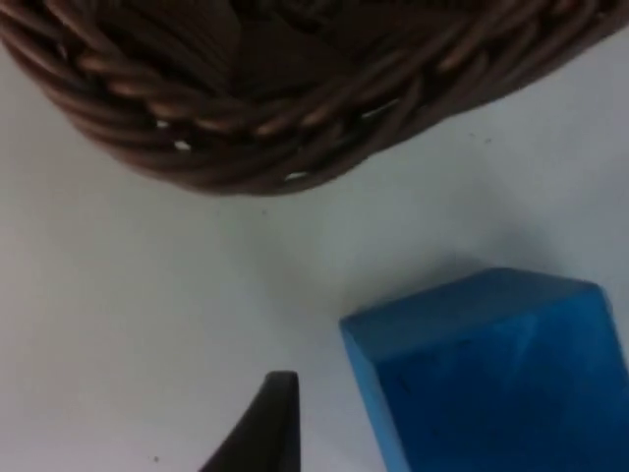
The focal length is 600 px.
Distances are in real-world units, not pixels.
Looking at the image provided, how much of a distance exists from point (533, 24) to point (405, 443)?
3.10 inches

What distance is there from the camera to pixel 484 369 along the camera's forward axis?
11.6 centimetres

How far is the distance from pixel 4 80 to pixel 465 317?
0.127m

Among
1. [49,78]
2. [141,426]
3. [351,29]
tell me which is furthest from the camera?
[141,426]

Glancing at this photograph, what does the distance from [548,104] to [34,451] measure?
0.165 meters

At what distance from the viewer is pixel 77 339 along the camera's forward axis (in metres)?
0.157

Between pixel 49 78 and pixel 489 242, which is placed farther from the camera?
pixel 489 242

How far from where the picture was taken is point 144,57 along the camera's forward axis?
0.098 m

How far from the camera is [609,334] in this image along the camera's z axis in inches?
4.69

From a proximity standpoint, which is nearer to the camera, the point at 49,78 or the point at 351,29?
the point at 49,78

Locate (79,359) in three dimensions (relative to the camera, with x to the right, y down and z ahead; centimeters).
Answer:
(-6.2, 2.9, 15.7)

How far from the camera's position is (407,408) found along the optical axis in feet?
0.379

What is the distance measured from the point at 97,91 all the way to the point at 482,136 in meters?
0.108

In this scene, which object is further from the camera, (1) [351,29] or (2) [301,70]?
(1) [351,29]

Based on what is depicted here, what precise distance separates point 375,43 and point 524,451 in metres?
0.083

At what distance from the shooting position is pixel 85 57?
0.093 metres

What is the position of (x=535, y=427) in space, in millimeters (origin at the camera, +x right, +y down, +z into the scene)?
(42, 35, 117)

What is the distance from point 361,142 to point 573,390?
65 mm

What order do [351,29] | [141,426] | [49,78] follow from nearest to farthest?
[49,78] → [351,29] → [141,426]

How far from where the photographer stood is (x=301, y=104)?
0.318ft

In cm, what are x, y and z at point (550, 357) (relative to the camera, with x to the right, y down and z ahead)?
(4.5, 2.1, 11.8)

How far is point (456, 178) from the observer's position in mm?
166

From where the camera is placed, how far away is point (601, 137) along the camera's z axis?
17.0cm
